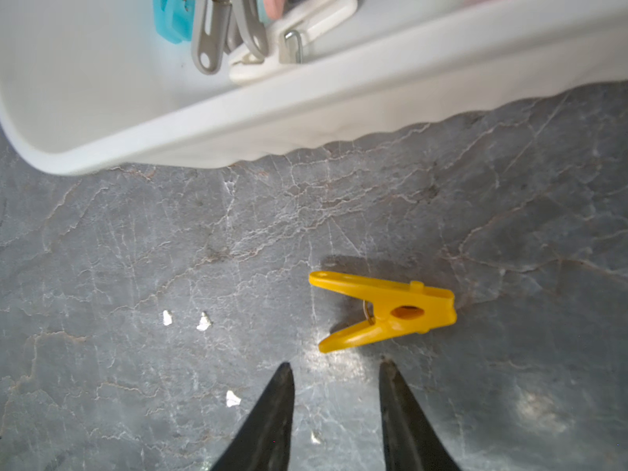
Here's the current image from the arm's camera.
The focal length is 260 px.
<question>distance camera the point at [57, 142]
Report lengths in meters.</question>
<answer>0.091 meters</answer>
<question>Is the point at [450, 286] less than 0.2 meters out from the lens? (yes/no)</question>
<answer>Yes</answer>
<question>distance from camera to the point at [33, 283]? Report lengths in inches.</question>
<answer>9.6 inches</answer>
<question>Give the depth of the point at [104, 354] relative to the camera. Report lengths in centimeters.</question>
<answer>20.2 centimeters</answer>
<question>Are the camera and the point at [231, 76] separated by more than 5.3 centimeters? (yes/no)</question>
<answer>Yes</answer>
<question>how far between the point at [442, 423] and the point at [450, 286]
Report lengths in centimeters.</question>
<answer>4.9 centimeters</answer>
